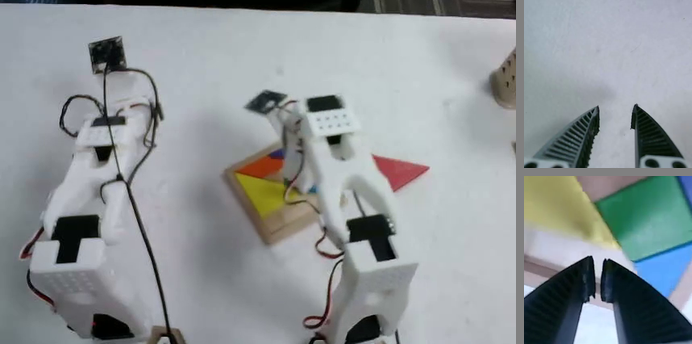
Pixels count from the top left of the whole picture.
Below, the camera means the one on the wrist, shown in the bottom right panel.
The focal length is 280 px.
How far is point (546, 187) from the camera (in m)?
0.133
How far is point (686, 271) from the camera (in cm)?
14.9
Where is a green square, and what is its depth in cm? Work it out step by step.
Location: (649, 214)
Edges: (614, 236), (687, 201)
Size in the image = √((687 − 614)² + (236 − 201)²) = 81 px
Physical size ≈ 3.9 cm
Distance from the camera = focal length × physical size / size in the image = 280 × 3.9 / 81 = 13.5 cm
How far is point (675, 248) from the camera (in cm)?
14.2
